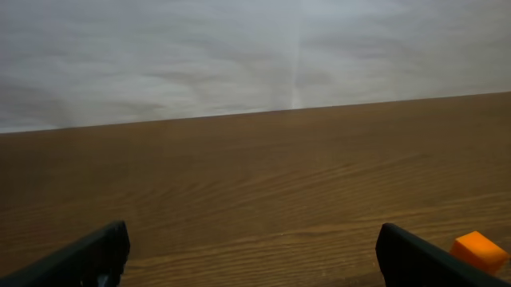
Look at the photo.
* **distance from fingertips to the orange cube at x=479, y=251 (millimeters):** 236
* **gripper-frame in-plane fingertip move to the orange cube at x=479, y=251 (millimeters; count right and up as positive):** [189, -104]
